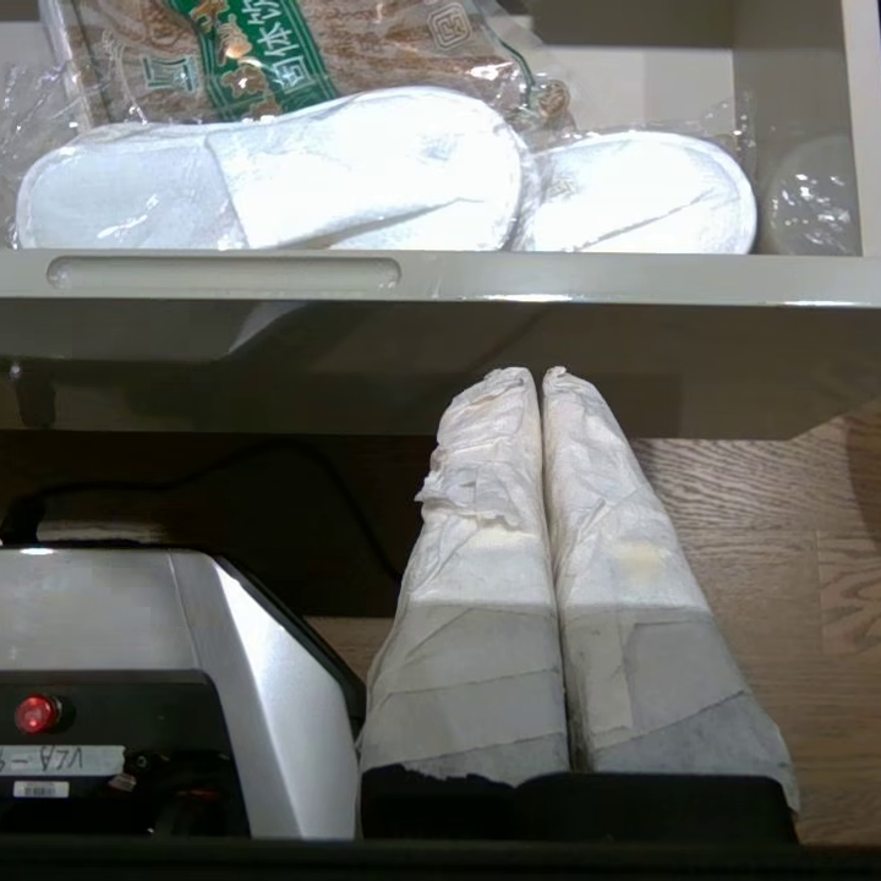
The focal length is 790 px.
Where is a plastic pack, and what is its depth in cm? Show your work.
Pixel: (184, 59)
Edge pixels: (58, 57), (553, 67)
Size in the image = √((553 − 58)² + (67 − 57)²) = 495 px
Real size ≈ 29.9 cm
Depth = focal length × real size ÷ size in the image = 790 × 29.9 ÷ 495 = 47.7 cm
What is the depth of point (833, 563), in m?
0.804
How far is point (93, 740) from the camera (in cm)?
56.5
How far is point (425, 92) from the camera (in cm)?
42.2
